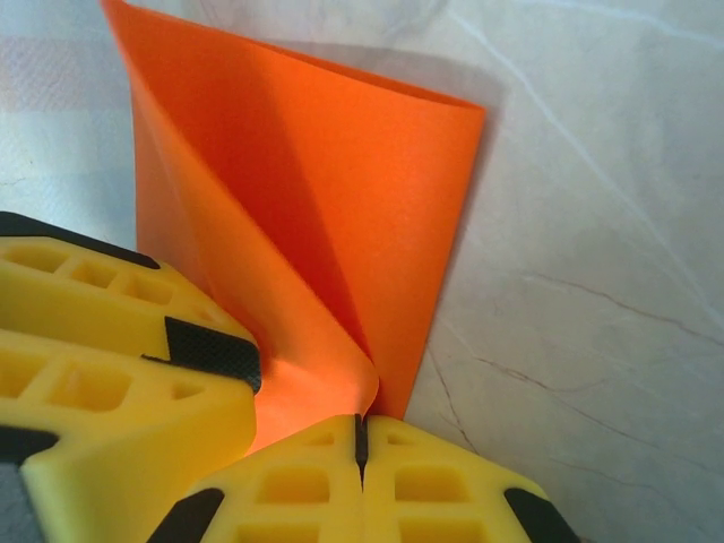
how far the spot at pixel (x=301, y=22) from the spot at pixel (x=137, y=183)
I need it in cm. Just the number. 7.3
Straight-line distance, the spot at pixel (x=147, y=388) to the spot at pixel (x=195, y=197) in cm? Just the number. 4.4
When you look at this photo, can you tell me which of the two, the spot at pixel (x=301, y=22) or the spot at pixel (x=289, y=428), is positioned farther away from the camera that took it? spot at pixel (x=289, y=428)
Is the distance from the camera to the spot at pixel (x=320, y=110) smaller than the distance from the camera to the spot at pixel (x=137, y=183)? yes
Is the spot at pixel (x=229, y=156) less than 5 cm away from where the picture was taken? no
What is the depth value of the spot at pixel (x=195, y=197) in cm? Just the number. 9.9
